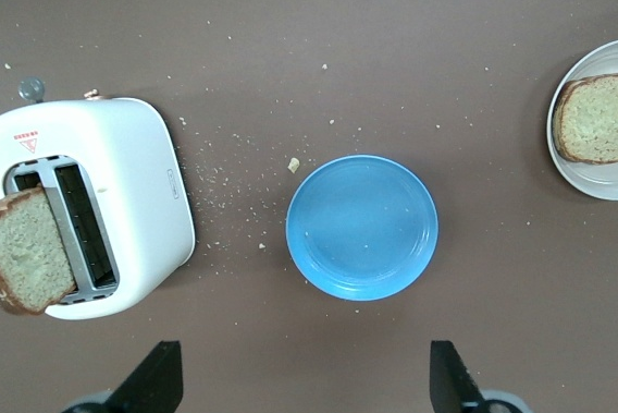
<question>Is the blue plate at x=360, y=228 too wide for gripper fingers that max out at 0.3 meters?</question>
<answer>No.</answer>
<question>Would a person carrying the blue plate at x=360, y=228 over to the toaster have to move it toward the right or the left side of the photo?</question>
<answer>Left.</answer>
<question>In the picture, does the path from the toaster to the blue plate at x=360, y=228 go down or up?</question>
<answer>Down.</answer>
